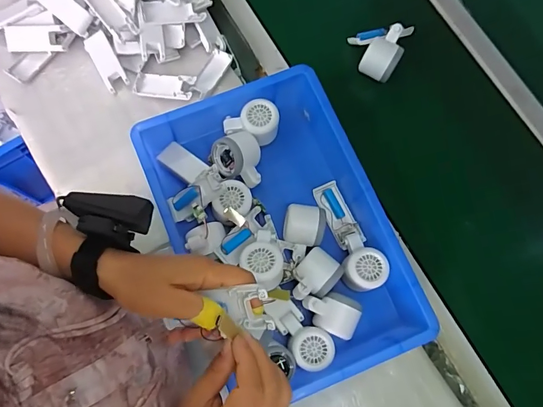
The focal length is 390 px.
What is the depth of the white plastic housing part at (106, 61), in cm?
64.2
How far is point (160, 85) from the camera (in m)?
0.628
